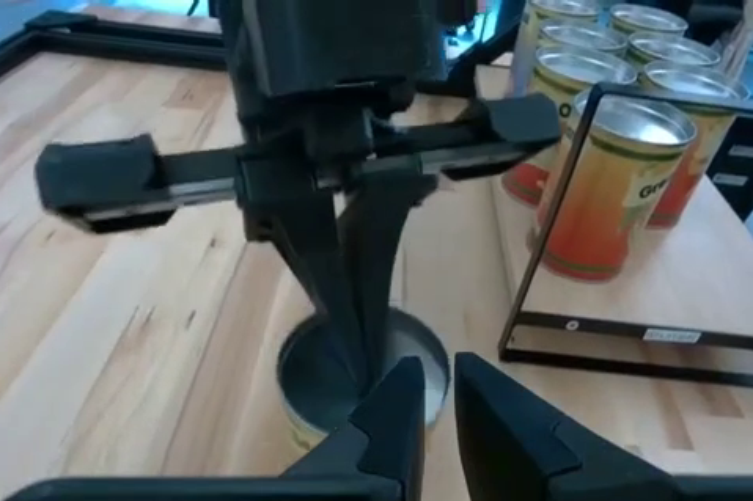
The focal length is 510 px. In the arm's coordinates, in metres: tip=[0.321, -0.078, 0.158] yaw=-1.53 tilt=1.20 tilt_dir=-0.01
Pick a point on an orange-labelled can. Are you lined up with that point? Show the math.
Orange-labelled can: pixel (659, 76)
Spot straight below the gripper: below the image
Offset right in the image: about 0.174 m
Offset up in the image: about 0.279 m
Image right, in the arm's axes = (cos(yaw), sin(yaw)) = (cos(-1.53), sin(-1.53)) = (0.041, -0.999)
Image up, in the arm's axes = (-sin(yaw), cos(yaw)) = (0.999, 0.041)
Move = offset right * image right + offset up * image up = 0.174 * (0.041, -0.999) + 0.279 * (0.999, 0.041) = (0.286, -0.162) m
Goal = tip + move = (0.321, -0.078) + (0.286, -0.162) = (0.607, -0.240) m
Distance to move = sqrt(0.286^2 + (-0.162)^2) = 0.329 m
Lined up (within 0.02 m)? 0.329 >= 0.02, so no
